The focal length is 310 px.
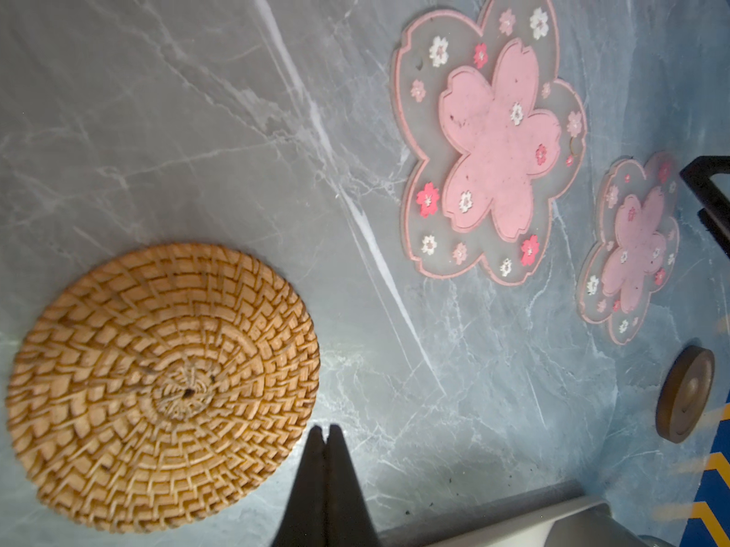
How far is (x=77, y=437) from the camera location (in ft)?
0.31

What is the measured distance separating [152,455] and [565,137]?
0.906 feet

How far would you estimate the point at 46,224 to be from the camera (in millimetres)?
84

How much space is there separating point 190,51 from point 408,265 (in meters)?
0.12

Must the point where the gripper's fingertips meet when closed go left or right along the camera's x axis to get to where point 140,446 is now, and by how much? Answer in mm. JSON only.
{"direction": "left", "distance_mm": 69}

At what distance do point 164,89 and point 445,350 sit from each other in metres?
0.18

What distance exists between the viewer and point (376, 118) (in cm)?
13.9

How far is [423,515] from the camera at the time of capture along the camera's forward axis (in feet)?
0.68

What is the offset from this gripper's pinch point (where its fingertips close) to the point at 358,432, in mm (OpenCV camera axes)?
(9, 30, 73)

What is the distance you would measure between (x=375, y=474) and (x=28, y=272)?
18.1 cm

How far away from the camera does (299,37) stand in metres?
0.12

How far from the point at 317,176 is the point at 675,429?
50.0 cm

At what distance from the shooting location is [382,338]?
0.16 m

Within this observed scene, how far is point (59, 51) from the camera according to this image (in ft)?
0.26

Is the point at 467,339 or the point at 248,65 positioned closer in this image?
the point at 248,65

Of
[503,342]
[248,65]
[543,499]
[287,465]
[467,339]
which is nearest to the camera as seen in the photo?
[248,65]

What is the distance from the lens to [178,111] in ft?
0.32

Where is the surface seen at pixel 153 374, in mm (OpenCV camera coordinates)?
(-77, 34, 102)

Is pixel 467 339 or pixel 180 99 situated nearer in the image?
pixel 180 99

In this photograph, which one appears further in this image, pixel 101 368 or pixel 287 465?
pixel 287 465

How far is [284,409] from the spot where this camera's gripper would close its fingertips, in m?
0.05

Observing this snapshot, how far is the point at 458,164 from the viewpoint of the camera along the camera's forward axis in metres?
0.17

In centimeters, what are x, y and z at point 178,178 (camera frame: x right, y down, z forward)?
(-6.7, -3.2, 10.1)

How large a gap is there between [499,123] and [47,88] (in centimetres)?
19.8

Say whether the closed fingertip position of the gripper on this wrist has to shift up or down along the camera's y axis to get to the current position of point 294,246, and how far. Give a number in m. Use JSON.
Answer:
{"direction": "up", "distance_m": 0.060}

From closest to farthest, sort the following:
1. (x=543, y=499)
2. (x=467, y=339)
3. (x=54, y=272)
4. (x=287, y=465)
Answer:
(x=54, y=272), (x=287, y=465), (x=467, y=339), (x=543, y=499)

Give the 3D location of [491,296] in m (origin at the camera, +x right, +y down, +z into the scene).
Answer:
(0.077, 0.013, 0.204)
